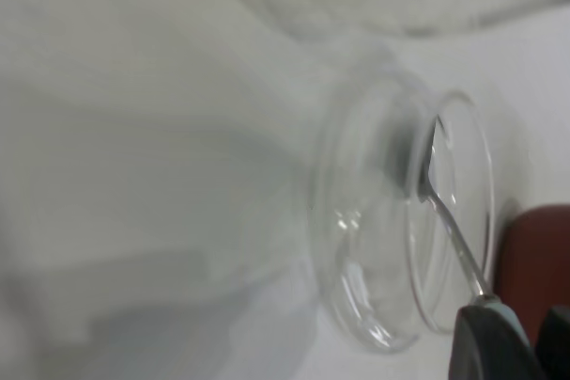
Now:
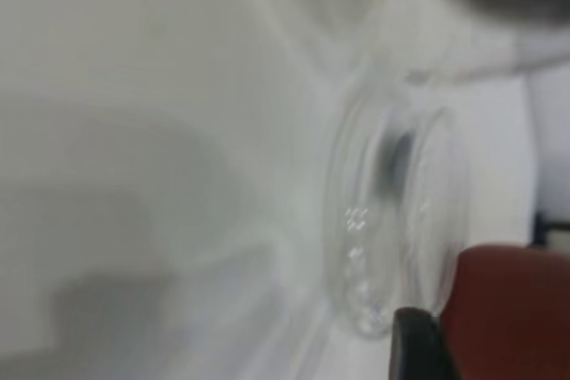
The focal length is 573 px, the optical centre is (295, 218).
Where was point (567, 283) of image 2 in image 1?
out of view
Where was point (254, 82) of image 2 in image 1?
[197, 44]
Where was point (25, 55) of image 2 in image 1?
out of view
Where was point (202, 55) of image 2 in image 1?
[113, 17]
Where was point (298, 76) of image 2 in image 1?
[263, 33]
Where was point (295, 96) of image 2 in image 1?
[260, 57]
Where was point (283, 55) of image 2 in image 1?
[237, 8]
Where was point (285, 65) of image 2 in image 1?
[243, 21]
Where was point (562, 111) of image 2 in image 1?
out of view
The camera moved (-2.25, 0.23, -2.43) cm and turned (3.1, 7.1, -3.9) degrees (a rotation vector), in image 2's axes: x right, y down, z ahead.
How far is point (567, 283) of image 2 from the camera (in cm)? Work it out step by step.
Same point in image 1: out of view, so can't triangulate
Depth ≈ 29.8 cm
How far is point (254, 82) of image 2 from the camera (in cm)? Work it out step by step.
Same point in image 1: (197, 44)
Lens distortion: small
Corrected for the turn = (197, 44) rotated by (-3.1, -7.1, 3.9) degrees = (135, 64)
Parallax in x = 135 - 254 = -119 px
Pixels from centre = 135 - 295 = -160 px
Depth = (focal length * move right - pixels from centre * move ahead) / parallax = (573 * (-2.25) - (-160) * (-2.43)) / (-119) = (-1289.25 - 388.8) / (-119) = -1678.05 / (-119) = 14.1 cm
